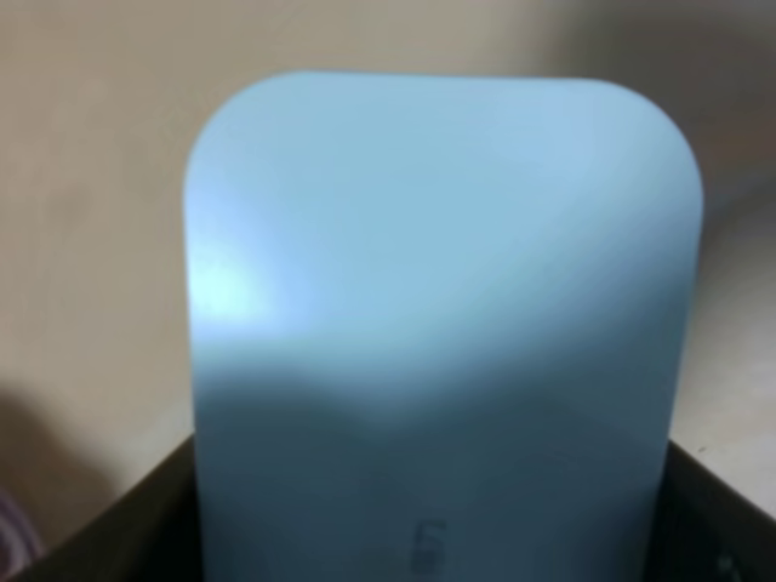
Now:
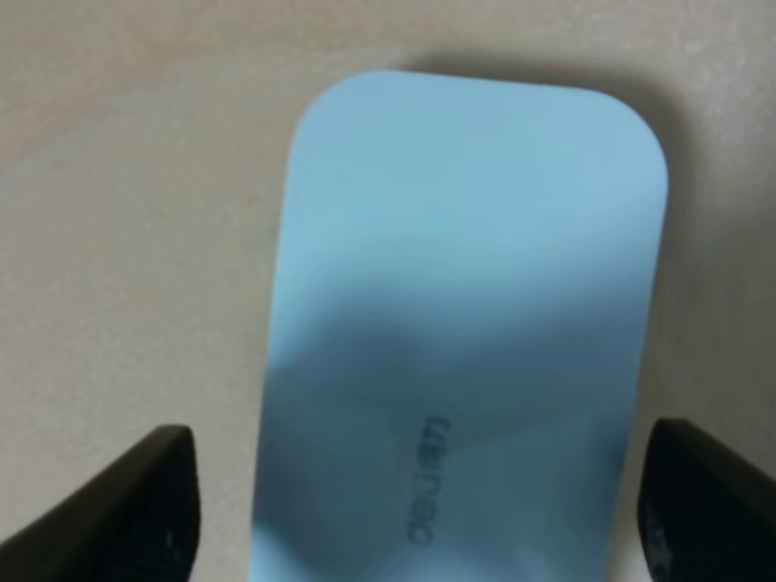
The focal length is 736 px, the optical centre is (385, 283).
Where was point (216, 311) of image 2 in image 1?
out of view
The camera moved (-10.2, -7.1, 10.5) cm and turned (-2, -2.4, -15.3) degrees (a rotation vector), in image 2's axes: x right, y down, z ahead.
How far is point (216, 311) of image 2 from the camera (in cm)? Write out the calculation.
Match in image 1: out of view, so can't triangulate
Depth: about 13.5 cm
